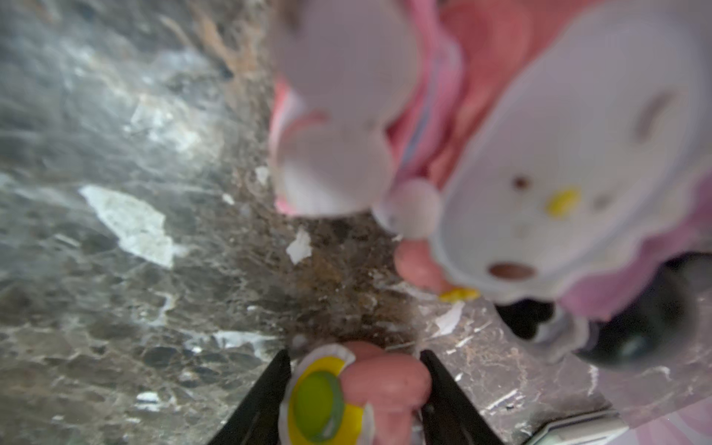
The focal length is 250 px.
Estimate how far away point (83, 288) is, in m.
0.067
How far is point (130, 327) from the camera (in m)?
0.077
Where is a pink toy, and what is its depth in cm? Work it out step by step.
Position in the image: (385, 381)
Opposite edges: (285, 393), (429, 393)
Apparent size = 429 - 285 = 144 px
Actual size ≈ 4.3 cm
Distance = focal length · actual size / apparent size = 250 · 4.3 / 144 = 7.5 cm
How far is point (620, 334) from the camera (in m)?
0.072
